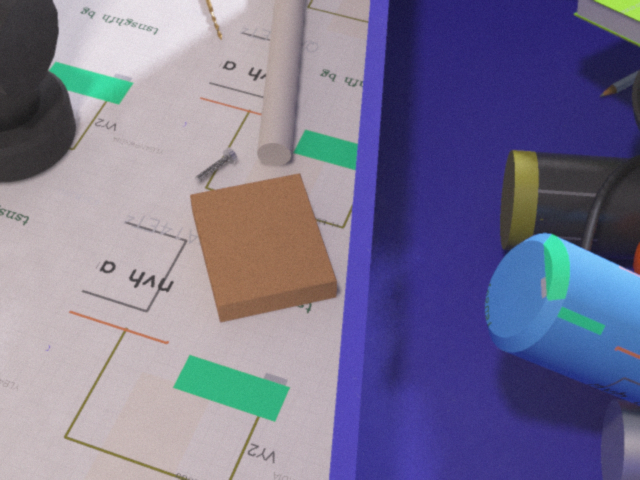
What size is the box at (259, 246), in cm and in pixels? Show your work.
Real size ≈ 8.0 cm
Edges: (204, 258), (320, 233)
Size in pixels = √((320 - 204)² + (258 - 233)²) = 119 px
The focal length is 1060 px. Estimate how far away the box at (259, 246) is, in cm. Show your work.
Distance from the camera = focal length × real size / size in pixels = 1060 × 8.0 / 119 = 71.3 cm
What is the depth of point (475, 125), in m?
0.808
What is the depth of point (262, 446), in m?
0.645
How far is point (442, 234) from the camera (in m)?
0.743
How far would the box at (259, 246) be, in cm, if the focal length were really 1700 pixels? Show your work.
Distance from the camera = focal length × real size / size in pixels = 1700 × 8.0 / 119 = 114.3 cm
